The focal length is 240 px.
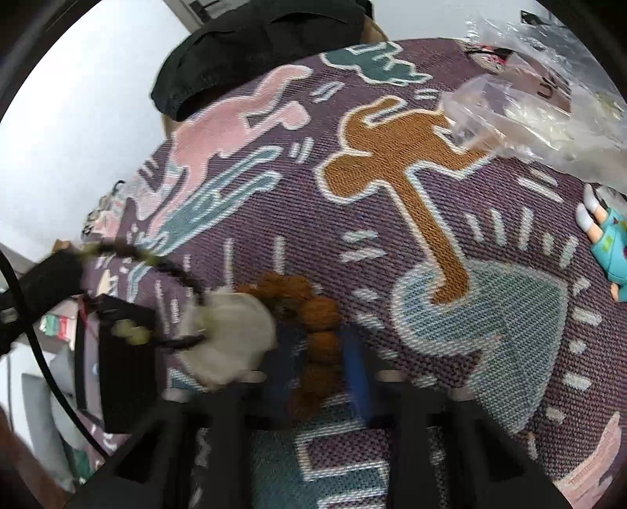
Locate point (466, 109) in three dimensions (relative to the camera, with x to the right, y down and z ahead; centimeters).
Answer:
(9.7, -10.5, 10.8)

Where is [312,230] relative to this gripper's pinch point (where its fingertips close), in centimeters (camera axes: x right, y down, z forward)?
(-0.4, -6.3, 2.9)

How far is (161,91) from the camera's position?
315 mm

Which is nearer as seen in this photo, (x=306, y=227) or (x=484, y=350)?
(x=484, y=350)

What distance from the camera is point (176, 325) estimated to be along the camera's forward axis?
0.174 m

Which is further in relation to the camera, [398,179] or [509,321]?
[398,179]

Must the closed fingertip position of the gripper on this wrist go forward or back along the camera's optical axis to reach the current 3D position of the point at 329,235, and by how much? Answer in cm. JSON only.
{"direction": "forward", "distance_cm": 2.3}

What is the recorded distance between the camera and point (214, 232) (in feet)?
0.634

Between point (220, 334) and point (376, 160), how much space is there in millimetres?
153

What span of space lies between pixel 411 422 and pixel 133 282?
0.296 m

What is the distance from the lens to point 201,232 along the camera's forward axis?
20.0 cm

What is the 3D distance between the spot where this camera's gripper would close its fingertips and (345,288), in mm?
31

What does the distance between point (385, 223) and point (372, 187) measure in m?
0.031

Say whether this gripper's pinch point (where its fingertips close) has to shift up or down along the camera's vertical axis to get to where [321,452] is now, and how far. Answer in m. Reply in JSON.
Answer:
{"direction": "down", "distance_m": 0.065}

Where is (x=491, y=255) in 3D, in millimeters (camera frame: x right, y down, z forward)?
(99, -8, 112)

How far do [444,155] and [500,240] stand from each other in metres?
0.074

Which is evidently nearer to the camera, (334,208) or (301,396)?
(301,396)

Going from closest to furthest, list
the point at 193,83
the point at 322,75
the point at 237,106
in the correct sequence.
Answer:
1. the point at 322,75
2. the point at 237,106
3. the point at 193,83

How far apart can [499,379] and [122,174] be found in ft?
6.693

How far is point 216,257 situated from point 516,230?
0.707 ft

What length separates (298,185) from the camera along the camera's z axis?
176 millimetres

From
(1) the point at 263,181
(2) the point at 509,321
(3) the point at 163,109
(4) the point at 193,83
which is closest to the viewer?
(2) the point at 509,321

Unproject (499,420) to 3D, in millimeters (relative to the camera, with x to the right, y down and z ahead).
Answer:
(94, 78, 79)

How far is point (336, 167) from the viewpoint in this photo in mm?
170

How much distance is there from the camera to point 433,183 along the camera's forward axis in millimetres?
138

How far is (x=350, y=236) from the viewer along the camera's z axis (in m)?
0.147

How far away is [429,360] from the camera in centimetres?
10.7
